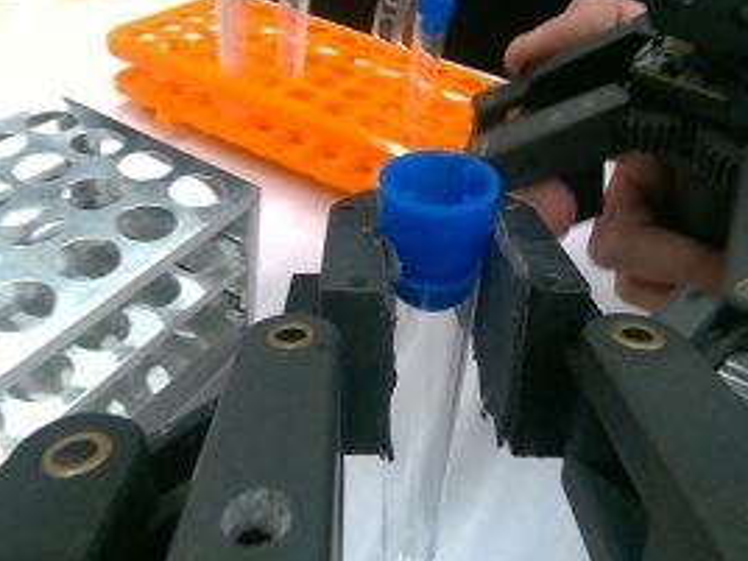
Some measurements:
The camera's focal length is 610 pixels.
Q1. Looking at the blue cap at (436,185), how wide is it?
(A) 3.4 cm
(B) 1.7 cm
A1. (B)

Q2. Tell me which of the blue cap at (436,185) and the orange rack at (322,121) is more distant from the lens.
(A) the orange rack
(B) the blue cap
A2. (A)

